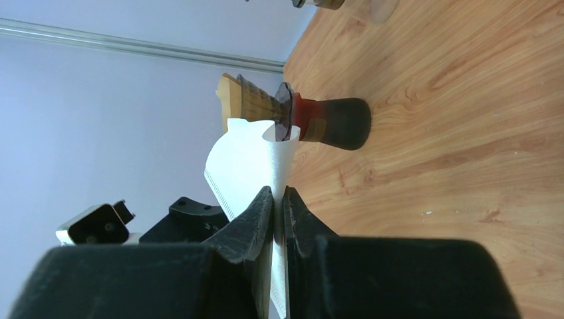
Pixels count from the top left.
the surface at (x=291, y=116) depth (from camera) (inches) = 16
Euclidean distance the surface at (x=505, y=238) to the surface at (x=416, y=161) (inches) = 5
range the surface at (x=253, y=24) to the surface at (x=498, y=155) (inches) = 27
